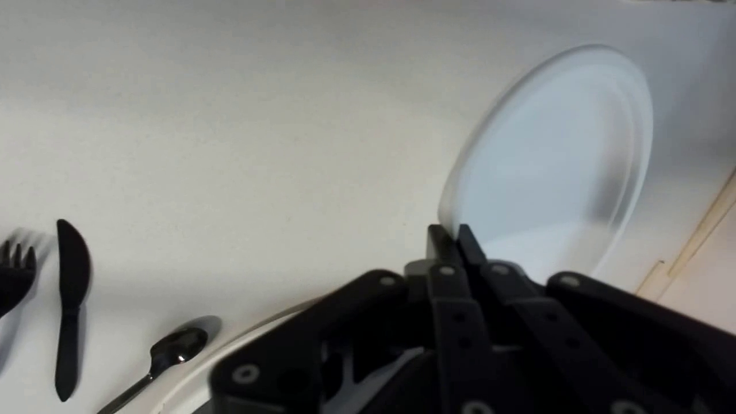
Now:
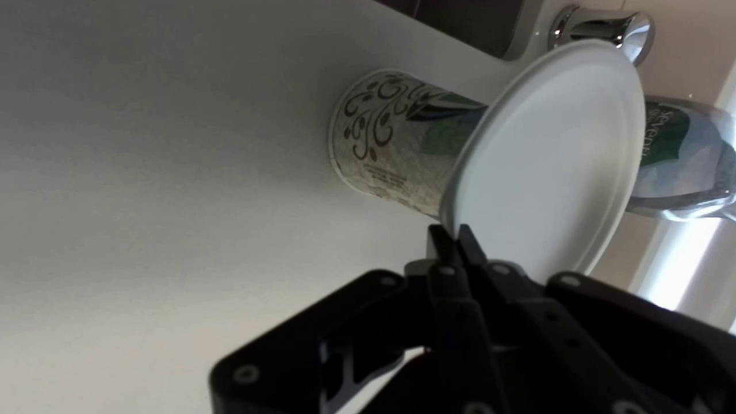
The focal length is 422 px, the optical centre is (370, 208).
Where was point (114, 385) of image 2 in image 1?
[326, 191]
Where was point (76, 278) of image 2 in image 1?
[304, 67]
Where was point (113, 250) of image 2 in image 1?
[339, 39]
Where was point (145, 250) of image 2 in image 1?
[368, 44]
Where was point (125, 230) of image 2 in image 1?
[352, 15]
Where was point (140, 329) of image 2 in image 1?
[353, 137]
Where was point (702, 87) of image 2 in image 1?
out of view
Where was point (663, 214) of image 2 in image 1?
out of view
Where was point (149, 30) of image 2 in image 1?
out of view
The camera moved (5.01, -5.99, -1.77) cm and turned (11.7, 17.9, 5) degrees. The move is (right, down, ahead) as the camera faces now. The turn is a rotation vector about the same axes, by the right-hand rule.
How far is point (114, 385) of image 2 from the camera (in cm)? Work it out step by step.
Same point in image 1: (326, 191)
Lens distortion: small
With the camera's turn undone = (326, 191) rotated by (-11.7, -17.9, -5) degrees = (184, 291)
Disparity in y = 291 − 385 = -94 px
Pixels from centre = 291 − 208 = 83 px
Depth = (focal length × move down − pixels from centre × move ahead) / disparity = (422 × (-5.99) − 83 × (-1.77)) / (-94) = (-2527.78 − (-146.91)) / (-94) = -2380.87 / (-94) = 25.3 cm
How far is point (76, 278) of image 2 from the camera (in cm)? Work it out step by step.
Same point in image 1: (304, 67)
Lens distortion: small
With the camera's turn undone = (304, 67) rotated by (-11.7, -17.9, -5) degrees = (154, 161)
Disparity in y = 161 − 278 = -117 px
Pixels from centre = 161 − 208 = -47 px
Depth = (focal length × move down − pixels from centre × move ahead) / disparity = (422 × (-5.99) − (-47) × (-1.77)) / (-117) = (-2527.78 − 83.19) / (-117) = -2610.97 / (-117) = 22.3 cm
